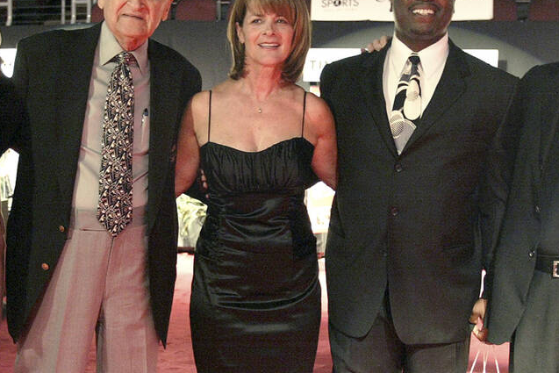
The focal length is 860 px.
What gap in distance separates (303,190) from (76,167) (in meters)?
0.66

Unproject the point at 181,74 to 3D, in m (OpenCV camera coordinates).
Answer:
(-0.29, -0.33, 2.53)

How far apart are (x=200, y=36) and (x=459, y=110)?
709 centimetres

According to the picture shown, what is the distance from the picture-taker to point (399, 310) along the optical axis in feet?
8.10

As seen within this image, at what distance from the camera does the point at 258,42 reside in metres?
2.42

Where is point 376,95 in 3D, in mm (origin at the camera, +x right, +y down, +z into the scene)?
(278, -262, 2510)

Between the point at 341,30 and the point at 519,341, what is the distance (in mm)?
6927

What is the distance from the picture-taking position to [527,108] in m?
2.50

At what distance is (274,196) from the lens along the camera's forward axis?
247 centimetres

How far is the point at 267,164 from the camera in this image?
95.4 inches

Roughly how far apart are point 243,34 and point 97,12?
842 cm

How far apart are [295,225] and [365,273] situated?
25 centimetres

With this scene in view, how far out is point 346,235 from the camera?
2538 mm

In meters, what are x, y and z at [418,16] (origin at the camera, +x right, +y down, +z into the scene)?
(0.39, -0.48, 2.47)

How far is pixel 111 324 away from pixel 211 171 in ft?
1.76

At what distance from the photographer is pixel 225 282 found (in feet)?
8.18

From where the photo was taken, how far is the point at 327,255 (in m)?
2.56

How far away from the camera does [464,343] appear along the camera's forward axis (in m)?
2.55
